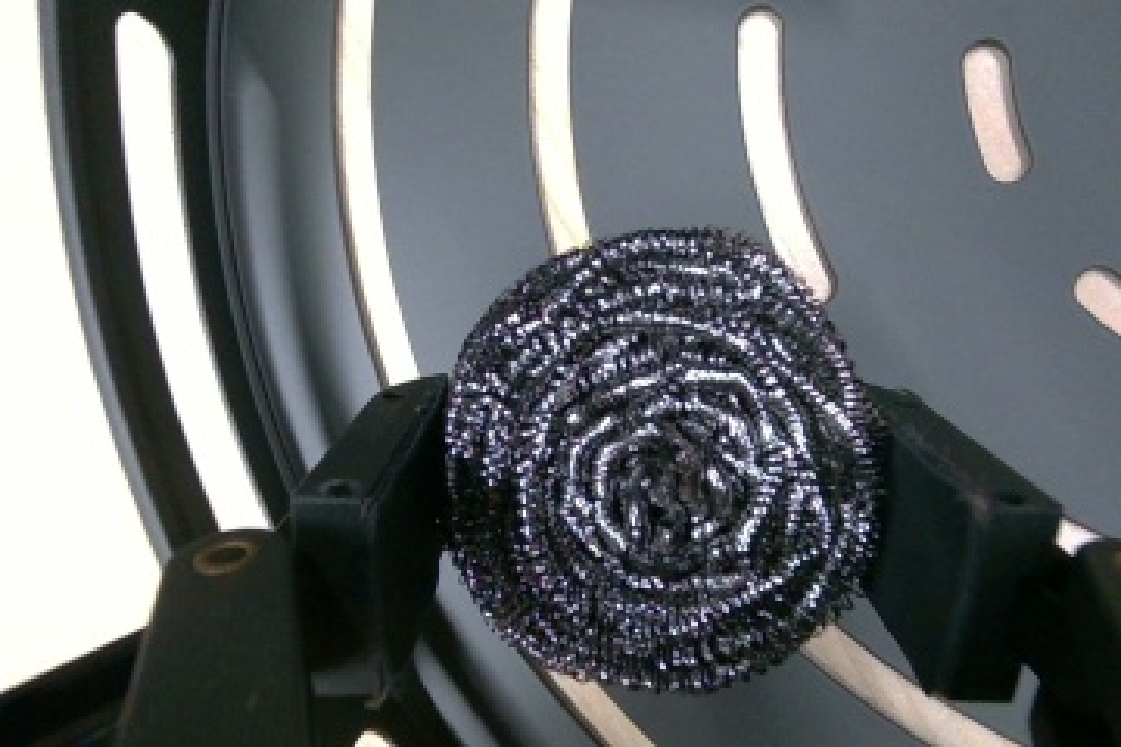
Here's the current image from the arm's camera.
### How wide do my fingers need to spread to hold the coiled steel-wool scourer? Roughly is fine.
about 48 millimeters

